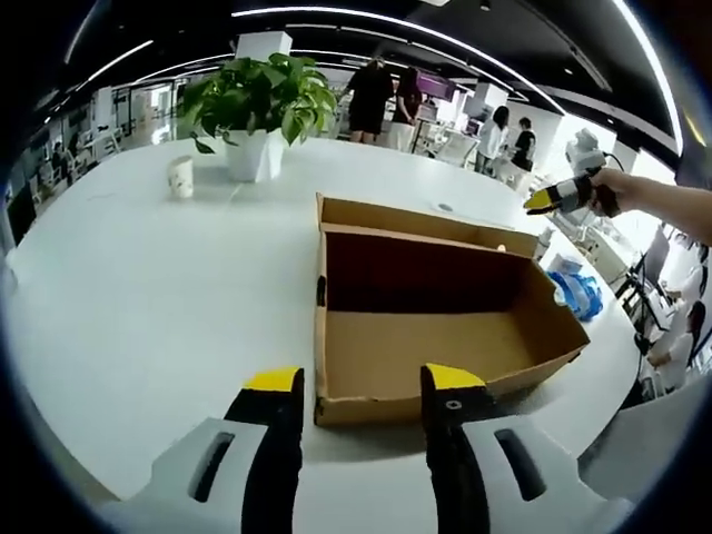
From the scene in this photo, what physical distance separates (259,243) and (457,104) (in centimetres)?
658.1

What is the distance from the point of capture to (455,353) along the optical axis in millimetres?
242

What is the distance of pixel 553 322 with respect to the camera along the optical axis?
0.223 metres

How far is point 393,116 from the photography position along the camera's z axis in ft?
8.110

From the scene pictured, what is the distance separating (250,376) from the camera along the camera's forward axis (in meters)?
0.181

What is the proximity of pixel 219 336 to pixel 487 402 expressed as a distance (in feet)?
0.782

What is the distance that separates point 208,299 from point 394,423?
0.784 ft

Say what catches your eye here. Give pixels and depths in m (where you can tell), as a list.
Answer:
- white pot [255, 157]: 0.431 m
- round white counter [134, 300]

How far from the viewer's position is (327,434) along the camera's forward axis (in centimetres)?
15.8

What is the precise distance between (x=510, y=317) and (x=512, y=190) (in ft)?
3.379

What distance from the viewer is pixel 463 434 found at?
2.08 inches

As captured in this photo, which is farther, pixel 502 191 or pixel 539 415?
pixel 502 191

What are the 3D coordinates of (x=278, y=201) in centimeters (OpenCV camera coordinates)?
(-16.7, -12.2, 42.5)

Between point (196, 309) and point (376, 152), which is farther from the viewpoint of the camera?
point (376, 152)

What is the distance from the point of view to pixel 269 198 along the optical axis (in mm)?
431

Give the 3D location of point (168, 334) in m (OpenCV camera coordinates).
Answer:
(-0.214, 0.076, 0.181)

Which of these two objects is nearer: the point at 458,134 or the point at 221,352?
the point at 221,352

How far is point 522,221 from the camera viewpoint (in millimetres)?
666
